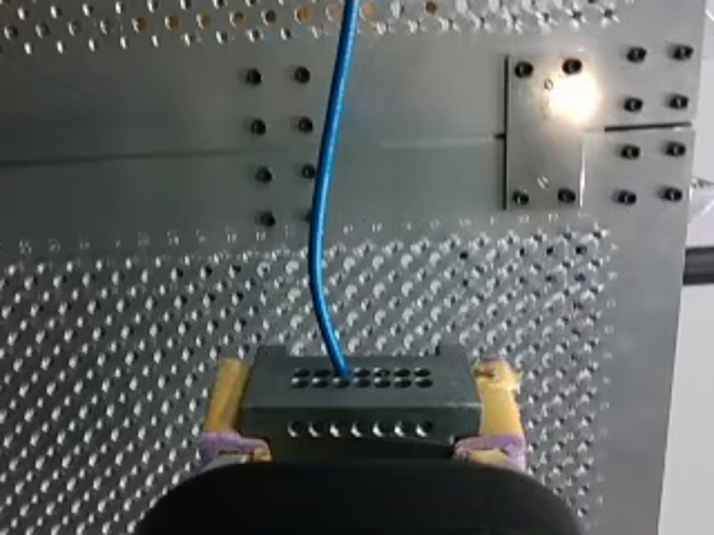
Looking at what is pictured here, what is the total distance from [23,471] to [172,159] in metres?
0.257

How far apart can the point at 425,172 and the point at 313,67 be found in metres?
0.098

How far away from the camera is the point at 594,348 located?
1.593ft

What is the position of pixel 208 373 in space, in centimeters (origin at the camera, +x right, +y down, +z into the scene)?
(-10.7, 7.6, 48.1)

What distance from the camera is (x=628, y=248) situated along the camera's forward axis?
46.7 centimetres

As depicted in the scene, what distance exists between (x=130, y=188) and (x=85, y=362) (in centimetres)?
13.0

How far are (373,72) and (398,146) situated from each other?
0.049 metres

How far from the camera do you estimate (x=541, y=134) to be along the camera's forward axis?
0.442 meters

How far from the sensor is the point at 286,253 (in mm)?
460

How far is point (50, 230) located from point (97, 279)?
4.4 centimetres

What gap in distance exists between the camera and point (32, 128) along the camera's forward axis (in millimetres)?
433

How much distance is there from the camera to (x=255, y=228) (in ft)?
1.492

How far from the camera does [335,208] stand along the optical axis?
0.453m

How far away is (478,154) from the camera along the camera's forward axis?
1.467 feet

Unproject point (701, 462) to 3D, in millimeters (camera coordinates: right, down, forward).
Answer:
(267, 151, 520)

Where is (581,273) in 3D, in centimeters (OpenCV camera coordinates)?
(15.7, 0.4, 47.1)

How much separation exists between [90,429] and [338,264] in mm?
217

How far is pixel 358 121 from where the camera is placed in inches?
17.28
